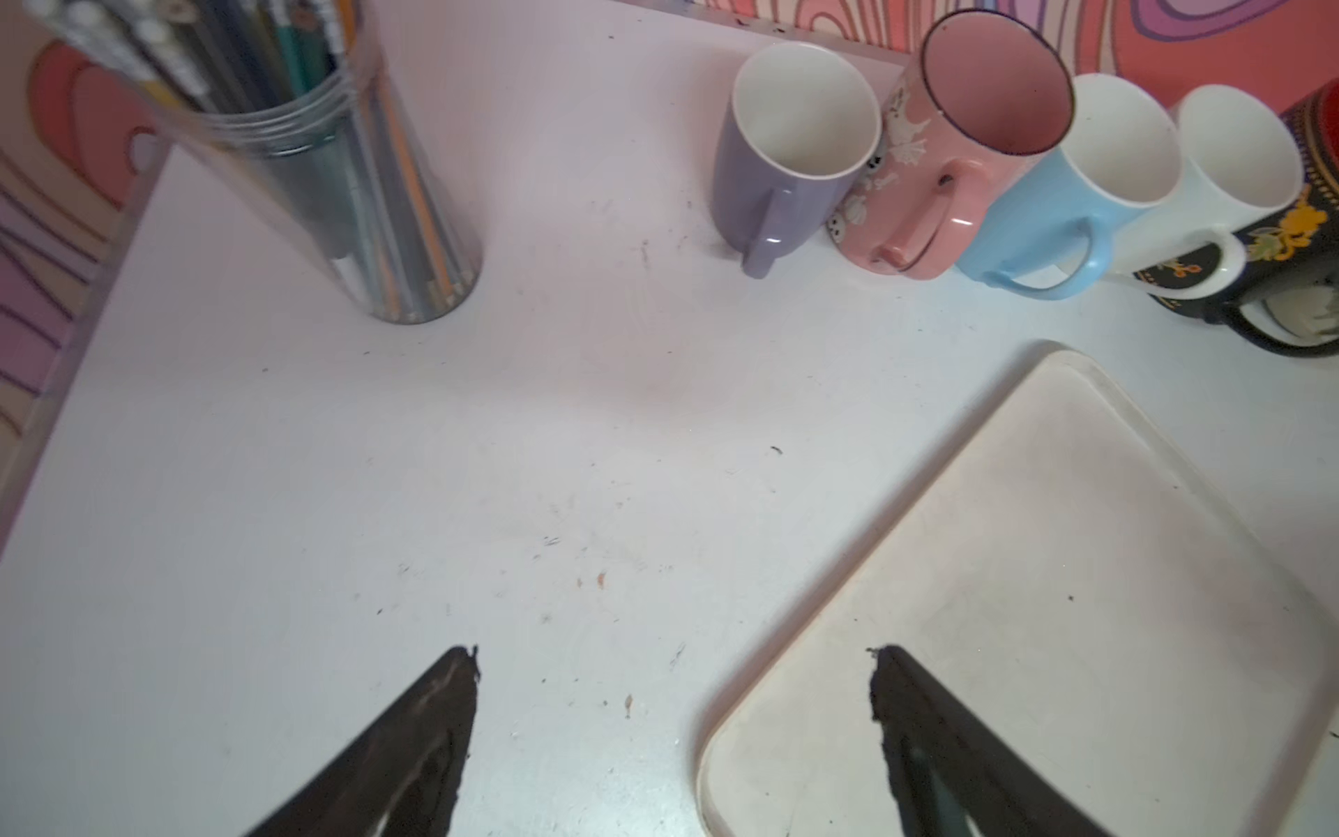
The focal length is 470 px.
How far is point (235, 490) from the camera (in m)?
0.259
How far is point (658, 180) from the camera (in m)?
0.339
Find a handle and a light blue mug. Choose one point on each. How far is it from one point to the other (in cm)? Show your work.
Handle: at (918, 259), depth ~ 25.0 cm
Light blue mug: at (1062, 199), depth ~ 26.1 cm
Difference in the image plane ~ 9.3 cm
Depth difference = 26.1 - 25.0 = 1.1 cm
Distance = sqrt(difference in the image plane**2 + depth difference**2) = sqrt(9.3**2 + 1.1**2) = 9.4 cm
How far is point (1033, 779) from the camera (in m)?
0.062
